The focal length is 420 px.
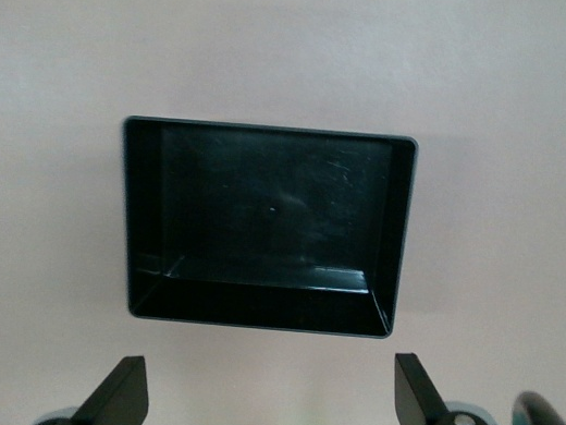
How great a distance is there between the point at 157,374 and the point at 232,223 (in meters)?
0.28

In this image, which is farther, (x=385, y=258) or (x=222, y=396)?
(x=222, y=396)

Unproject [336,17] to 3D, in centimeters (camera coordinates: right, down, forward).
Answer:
(6.5, -23.6, 50.4)

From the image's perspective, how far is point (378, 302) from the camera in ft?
1.86

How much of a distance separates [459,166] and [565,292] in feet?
0.80

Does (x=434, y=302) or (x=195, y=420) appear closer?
(x=434, y=302)

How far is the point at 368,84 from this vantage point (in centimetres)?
52.2

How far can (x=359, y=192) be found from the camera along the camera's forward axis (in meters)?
0.56

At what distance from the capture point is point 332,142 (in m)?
0.55

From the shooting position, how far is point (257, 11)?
0.51 m

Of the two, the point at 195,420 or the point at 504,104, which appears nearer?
the point at 504,104

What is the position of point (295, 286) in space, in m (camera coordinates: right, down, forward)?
(0.018, 0.105, 0.607)

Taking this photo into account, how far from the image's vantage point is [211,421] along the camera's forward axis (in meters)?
0.68

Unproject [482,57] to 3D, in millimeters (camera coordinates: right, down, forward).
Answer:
(245, -190, 502)

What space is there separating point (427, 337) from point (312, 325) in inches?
7.91

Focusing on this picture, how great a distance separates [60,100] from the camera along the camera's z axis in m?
0.56

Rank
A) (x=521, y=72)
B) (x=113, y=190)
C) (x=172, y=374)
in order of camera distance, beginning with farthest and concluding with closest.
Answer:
1. (x=172, y=374)
2. (x=113, y=190)
3. (x=521, y=72)

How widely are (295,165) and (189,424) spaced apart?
1.492ft

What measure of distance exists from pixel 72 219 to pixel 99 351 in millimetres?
212

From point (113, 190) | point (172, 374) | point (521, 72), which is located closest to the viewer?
point (521, 72)

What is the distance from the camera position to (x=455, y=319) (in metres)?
0.60

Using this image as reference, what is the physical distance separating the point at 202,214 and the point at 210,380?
0.882 feet

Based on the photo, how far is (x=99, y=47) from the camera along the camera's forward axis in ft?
1.76
